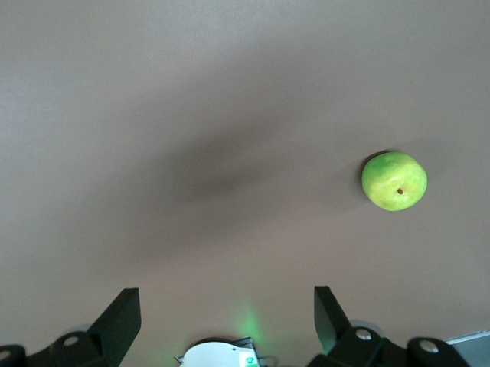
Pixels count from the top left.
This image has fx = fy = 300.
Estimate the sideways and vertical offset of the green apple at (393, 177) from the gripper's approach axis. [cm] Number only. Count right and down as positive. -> 20.9, -4.2
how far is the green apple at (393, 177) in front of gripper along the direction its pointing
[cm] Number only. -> 23.5
